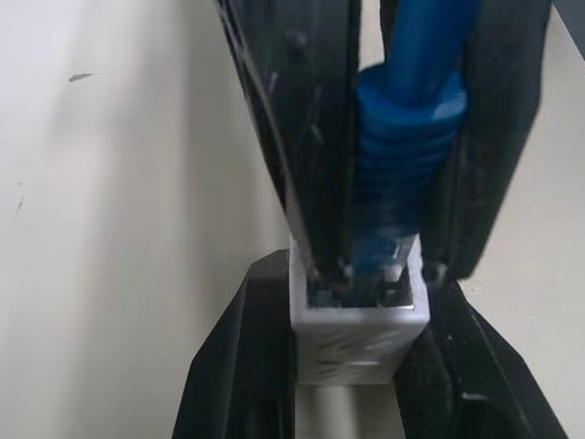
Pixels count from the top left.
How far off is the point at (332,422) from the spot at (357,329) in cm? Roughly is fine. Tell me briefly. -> Just about 3 centimetres.
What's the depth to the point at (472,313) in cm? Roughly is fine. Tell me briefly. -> Roughly 7 centimetres.
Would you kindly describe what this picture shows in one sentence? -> A robot gripper with black fingers and a blue ribbed suction cup is at a small white box-like object above a pale, lightly marked surface.
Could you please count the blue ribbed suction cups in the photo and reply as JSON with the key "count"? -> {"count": 1}
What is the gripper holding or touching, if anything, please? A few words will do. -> A small white box-like object
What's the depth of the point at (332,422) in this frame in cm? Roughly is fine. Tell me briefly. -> 8 centimetres.
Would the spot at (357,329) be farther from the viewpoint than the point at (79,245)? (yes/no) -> no
